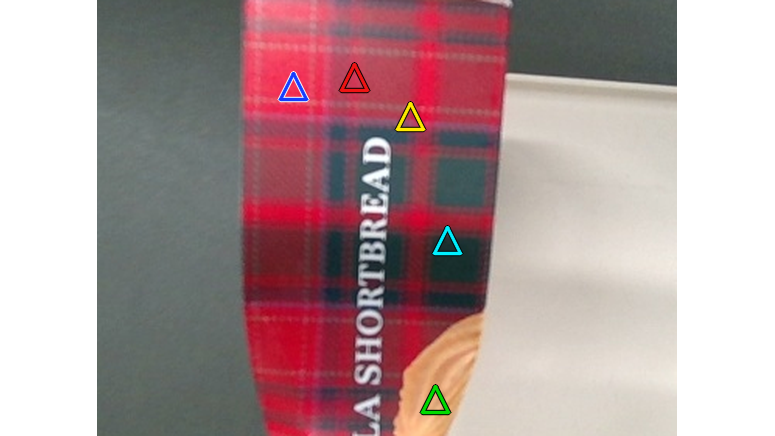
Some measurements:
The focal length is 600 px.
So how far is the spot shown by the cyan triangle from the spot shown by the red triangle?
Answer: Around 3.0 cm.
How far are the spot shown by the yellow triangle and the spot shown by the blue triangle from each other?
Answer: Around 1.8 cm.
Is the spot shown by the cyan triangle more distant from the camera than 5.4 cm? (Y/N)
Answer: Y.
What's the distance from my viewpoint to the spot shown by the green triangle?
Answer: Around 10.2 cm.
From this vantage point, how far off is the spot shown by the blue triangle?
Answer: Around 9.3 cm.
